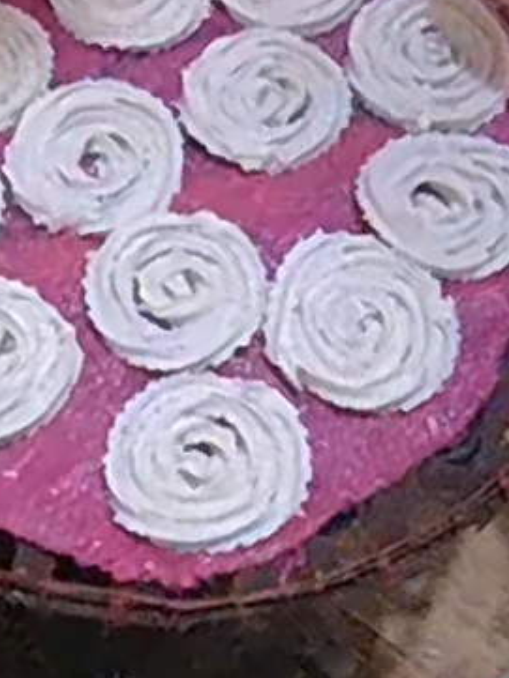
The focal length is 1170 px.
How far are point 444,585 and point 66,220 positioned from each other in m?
0.299

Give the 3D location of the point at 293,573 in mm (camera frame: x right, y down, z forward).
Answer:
(14, 86, 437)

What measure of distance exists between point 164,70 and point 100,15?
0.046m

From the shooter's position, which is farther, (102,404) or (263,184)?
(263,184)

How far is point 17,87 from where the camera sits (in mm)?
537

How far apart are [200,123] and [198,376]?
0.428 feet

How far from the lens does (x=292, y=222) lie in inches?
20.37

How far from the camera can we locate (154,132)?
20.93 inches

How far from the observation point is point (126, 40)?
561 mm

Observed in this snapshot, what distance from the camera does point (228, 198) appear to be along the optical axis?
521 millimetres

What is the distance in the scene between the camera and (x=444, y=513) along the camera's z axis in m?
0.464

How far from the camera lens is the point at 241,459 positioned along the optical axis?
1.492 feet

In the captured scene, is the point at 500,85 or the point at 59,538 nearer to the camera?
the point at 59,538

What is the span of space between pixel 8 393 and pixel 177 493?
3.09 inches

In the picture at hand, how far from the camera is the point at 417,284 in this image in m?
0.495

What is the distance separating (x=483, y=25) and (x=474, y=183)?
3.22 inches

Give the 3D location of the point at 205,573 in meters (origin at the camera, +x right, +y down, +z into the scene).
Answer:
(-0.018, 0.087, 0.435)

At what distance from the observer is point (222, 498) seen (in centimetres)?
44.6

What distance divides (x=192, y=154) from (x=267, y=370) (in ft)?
0.377

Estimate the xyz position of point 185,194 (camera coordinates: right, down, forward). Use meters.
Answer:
(-0.031, -0.065, 0.520)

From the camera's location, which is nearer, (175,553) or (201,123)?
(175,553)
